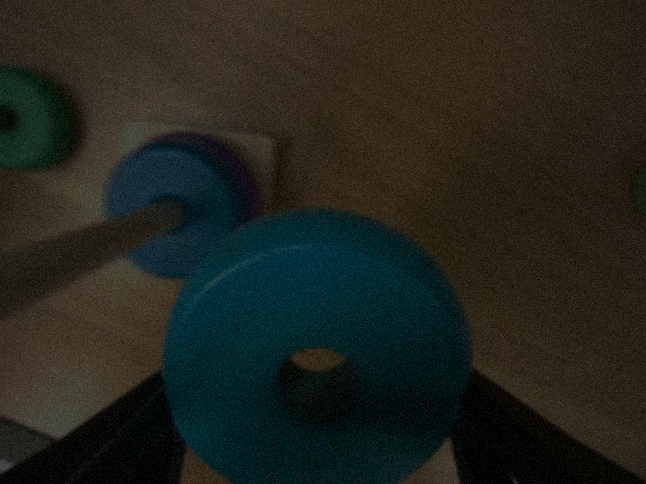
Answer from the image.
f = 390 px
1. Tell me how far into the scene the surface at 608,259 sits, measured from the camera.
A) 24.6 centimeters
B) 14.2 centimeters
A
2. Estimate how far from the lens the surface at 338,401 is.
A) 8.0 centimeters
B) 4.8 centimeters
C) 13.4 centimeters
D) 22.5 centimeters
A
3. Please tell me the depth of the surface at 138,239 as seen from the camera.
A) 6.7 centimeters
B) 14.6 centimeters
B
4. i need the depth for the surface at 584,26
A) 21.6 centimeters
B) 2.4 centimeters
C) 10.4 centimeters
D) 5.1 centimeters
A
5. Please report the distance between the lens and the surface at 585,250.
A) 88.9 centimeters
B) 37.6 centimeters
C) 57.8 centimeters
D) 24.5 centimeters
D
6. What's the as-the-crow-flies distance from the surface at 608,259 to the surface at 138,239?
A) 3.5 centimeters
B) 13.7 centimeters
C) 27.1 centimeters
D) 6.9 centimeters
C
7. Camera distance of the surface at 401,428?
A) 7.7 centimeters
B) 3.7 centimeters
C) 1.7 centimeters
A
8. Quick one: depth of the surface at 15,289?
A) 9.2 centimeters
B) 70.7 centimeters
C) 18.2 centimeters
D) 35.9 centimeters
A
